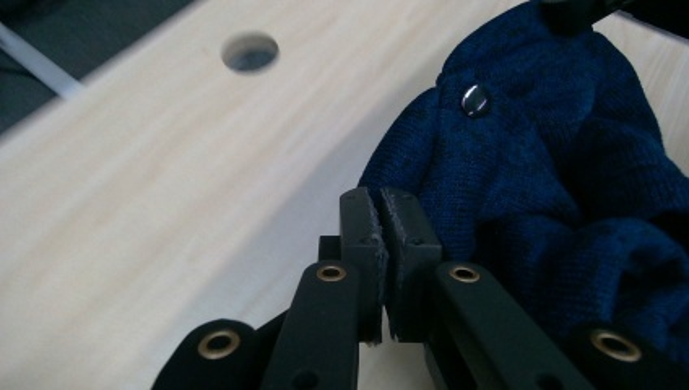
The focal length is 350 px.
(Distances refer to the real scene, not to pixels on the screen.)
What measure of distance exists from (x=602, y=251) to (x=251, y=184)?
21.0 centimetres

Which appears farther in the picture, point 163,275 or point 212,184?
point 212,184

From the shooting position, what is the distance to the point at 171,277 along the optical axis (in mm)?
224

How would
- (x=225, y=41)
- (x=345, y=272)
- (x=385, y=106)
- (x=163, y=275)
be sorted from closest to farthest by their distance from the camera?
(x=345, y=272), (x=163, y=275), (x=385, y=106), (x=225, y=41)

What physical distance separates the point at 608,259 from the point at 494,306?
0.06 meters

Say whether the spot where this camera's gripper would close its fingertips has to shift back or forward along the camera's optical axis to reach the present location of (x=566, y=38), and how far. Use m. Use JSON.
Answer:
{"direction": "forward", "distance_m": 0.049}

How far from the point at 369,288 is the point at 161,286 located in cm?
19.0

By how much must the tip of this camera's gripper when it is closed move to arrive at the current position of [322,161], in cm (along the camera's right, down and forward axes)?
(-2.6, -3.2, 14.9)

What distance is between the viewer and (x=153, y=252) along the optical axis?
0.757ft

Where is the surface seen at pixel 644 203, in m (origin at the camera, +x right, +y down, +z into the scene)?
(0.102, 0.003, 0.120)

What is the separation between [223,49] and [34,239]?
0.20 meters

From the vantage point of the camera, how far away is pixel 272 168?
0.850 feet

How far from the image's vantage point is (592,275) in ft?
0.31

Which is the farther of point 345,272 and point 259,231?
point 259,231

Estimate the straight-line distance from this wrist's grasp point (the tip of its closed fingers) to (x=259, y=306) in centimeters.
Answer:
13.5

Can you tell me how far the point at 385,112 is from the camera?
283mm

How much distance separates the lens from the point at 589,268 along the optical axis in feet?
0.31

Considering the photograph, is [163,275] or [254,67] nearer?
[163,275]

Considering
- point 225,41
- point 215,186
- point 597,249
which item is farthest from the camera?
point 225,41

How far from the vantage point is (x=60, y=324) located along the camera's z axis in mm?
211

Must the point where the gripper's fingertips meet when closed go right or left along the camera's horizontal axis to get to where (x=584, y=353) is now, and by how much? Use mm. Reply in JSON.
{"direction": "right", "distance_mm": 27}

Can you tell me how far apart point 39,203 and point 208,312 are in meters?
0.15

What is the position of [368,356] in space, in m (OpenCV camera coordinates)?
(0.014, 0.094, 0.205)

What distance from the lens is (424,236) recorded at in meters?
0.08

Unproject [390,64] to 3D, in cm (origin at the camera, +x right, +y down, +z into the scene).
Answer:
(4.0, -11.4, 30.7)

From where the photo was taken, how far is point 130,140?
269mm

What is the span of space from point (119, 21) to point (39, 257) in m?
1.63
